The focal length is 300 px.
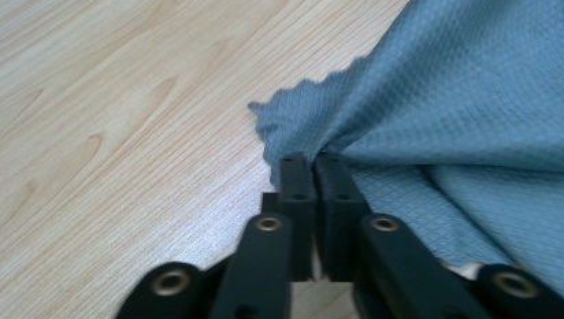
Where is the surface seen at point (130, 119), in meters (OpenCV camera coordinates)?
(-0.082, -0.021, 0.160)

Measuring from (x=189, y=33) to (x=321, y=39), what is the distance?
0.263 ft

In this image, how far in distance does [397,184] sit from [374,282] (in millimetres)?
46

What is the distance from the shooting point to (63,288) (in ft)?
0.420

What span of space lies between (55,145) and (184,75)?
0.081 m

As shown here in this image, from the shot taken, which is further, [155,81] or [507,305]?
[155,81]

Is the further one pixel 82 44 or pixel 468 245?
pixel 82 44

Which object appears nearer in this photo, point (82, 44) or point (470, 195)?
point (470, 195)

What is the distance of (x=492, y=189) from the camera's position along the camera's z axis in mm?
92

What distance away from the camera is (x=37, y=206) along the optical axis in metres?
0.148

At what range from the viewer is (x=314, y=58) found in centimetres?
15.2

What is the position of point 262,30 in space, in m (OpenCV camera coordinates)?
(-0.011, -0.072, 0.167)

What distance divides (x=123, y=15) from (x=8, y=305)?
0.176 metres

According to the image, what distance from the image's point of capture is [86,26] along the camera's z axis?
20.2 cm

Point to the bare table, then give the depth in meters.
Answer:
(106, 112), 0.165 meters

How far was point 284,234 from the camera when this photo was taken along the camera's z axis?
6.7 cm

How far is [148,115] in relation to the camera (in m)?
0.158

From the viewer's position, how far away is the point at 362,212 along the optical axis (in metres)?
0.075
